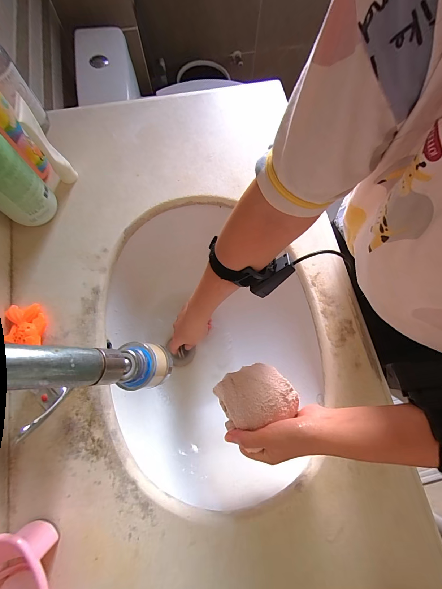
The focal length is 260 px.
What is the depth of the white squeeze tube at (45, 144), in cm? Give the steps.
Endpoints: (14, 100), (74, 183)
Physical span ~ 15.6 cm
Span in pixels = sqrt((74 - 14)**2 + (183 - 100)**2) = 102 px
Depth = focal length * physical span / span in pixels = 260 * 15.6 / 102 = 39.8 cm
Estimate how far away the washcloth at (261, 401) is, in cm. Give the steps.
Endpoints: (221, 408), (291, 385)
Physical span ~ 9.7 cm
Span in pixels = sqrt((291 - 221)**2 + (408 - 385)**2) = 74 px
Depth = focal length * physical span / span in pixels = 260 * 9.7 / 74 = 34.1 cm
